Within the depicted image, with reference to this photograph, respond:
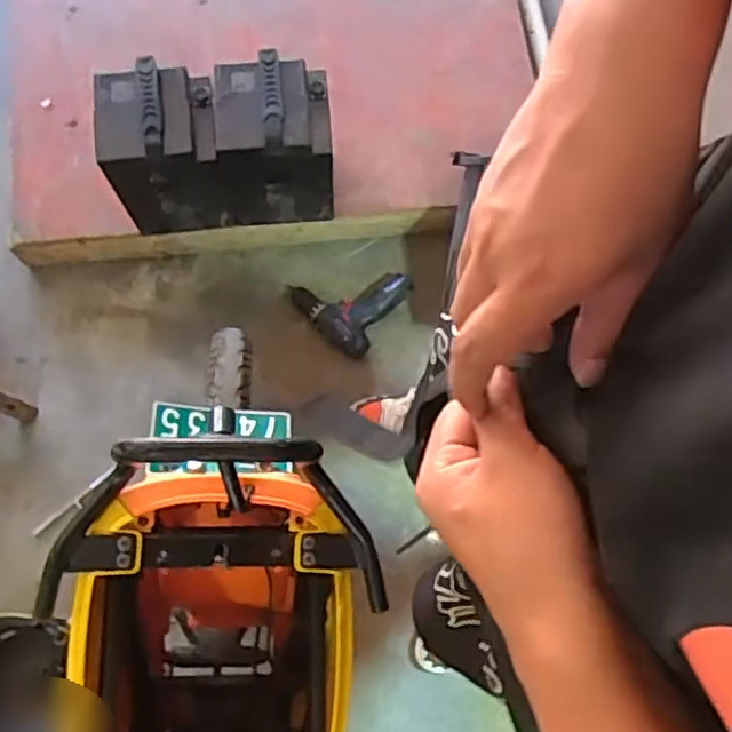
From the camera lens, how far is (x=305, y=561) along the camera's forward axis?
0.736 meters

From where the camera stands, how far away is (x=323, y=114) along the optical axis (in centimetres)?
114.5

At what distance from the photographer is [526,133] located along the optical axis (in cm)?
27.6

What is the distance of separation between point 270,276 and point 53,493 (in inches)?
23.22

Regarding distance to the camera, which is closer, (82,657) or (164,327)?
(82,657)

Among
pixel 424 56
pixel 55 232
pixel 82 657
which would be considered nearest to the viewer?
pixel 82 657

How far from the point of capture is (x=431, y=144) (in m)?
1.373

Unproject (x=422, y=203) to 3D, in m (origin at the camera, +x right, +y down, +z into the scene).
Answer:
(0.109, -0.313, 1.391)

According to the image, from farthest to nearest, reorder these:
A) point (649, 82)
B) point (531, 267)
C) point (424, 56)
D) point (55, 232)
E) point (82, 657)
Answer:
point (424, 56) → point (55, 232) → point (82, 657) → point (531, 267) → point (649, 82)

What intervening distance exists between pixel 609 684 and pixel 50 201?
1339mm

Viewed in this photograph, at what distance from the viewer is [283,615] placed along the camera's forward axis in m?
1.020

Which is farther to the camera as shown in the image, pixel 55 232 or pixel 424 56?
pixel 424 56

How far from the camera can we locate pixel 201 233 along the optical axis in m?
1.430

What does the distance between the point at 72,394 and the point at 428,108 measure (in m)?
0.890

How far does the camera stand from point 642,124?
0.245m

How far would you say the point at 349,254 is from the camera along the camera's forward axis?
1.493m

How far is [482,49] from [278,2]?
443 mm

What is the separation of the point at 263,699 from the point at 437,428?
798mm

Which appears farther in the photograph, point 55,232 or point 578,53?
point 55,232

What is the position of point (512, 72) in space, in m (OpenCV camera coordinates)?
(0.300, -0.599, 1.480)

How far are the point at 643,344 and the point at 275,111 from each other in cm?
96.7

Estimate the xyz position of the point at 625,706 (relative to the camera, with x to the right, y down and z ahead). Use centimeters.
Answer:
(9.8, 12.8, 27.4)

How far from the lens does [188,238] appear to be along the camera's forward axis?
1424mm
